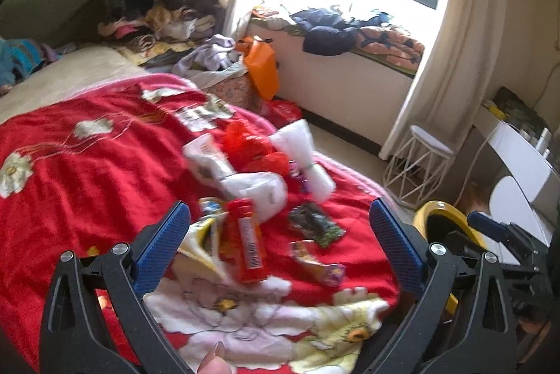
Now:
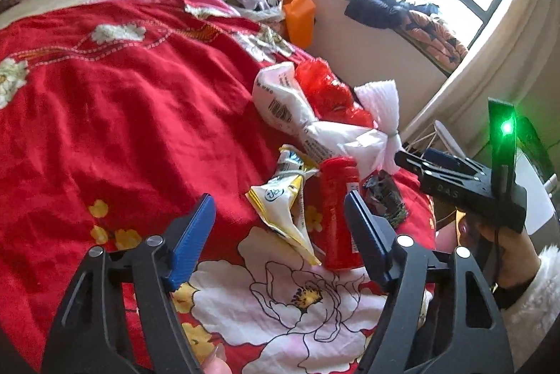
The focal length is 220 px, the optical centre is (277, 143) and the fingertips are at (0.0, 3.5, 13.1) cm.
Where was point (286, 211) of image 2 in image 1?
[195, 244]
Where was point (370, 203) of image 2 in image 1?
[295, 230]
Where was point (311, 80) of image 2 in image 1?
[233, 140]
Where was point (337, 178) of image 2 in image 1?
[235, 216]
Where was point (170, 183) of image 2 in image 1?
[129, 232]
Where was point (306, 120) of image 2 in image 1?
[222, 176]
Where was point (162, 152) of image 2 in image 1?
[124, 214]
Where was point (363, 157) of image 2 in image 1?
[259, 196]
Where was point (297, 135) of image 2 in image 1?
[218, 187]
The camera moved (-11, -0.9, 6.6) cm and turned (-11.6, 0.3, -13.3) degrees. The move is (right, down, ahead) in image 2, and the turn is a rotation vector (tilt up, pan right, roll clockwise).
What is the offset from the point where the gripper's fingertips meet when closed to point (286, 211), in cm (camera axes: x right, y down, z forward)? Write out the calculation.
Same point in image 1: (195, 244)
Lens distortion: too large to triangulate
Depth by eye ≈ 14.3 cm
Right of the camera ≈ 0.6 cm
Down from the camera ≈ 4.6 cm
Offset = (right, down, depth) - fingertips = (0.6, 4.6, 14.3) - (0.0, 3.5, 13.1) = (0.6, 1.1, 1.2) cm
Between the fingers? maybe
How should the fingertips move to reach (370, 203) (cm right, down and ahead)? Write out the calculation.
Same point in image 1: (295, 230)
Lens distortion: too large to triangulate
Depth by eye ≈ 24.2 cm
Right of the camera ≈ 11.3 cm
Down from the camera ≈ 7.3 cm
Offset = (right, down, depth) - fingertips = (11.3, 7.3, 24.2) - (0.0, 3.5, 13.1) = (11.3, 3.8, 11.1) cm
Between the fingers? no
